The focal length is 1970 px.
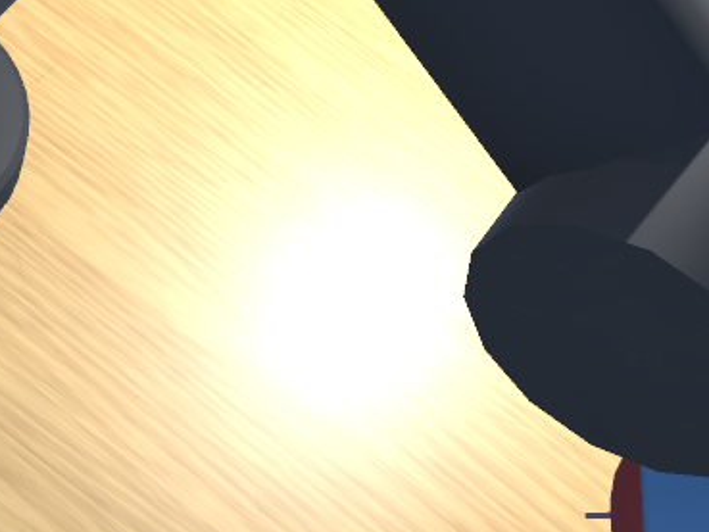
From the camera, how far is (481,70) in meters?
0.593

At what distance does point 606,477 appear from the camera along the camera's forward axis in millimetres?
1014

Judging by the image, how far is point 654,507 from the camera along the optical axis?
2.354 ft

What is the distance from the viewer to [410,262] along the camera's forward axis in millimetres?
1044

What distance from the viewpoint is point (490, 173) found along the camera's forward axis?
1.082m

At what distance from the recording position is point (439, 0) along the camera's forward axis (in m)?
0.586

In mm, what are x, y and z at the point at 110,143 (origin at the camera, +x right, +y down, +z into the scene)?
(-128, -65, 1031)

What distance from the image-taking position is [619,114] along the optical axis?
58.7 cm

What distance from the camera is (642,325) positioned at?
592mm

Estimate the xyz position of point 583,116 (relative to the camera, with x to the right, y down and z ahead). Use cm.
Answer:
(6.7, -4.4, 58.9)

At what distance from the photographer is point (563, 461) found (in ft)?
3.321
